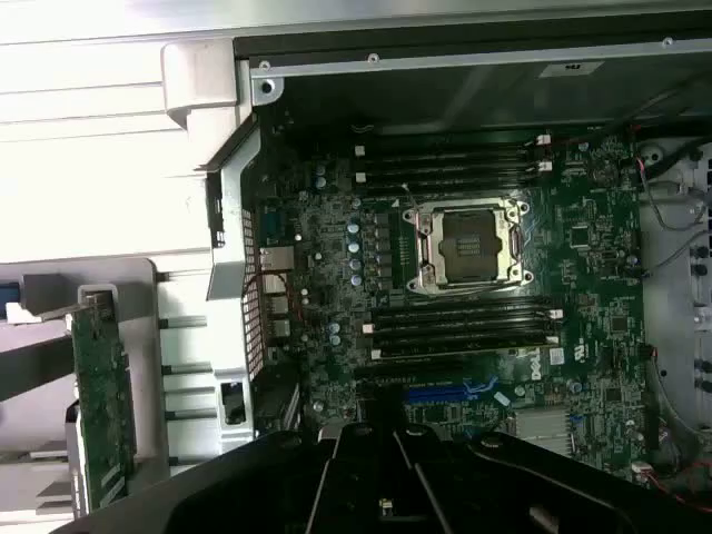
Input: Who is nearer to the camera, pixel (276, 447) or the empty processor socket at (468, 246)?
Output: pixel (276, 447)
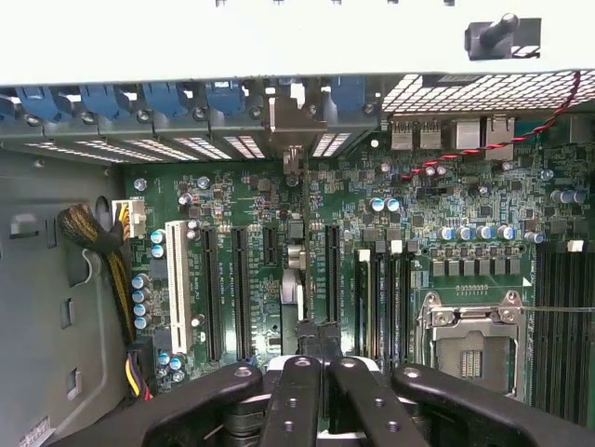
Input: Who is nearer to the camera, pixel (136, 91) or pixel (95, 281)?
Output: pixel (136, 91)
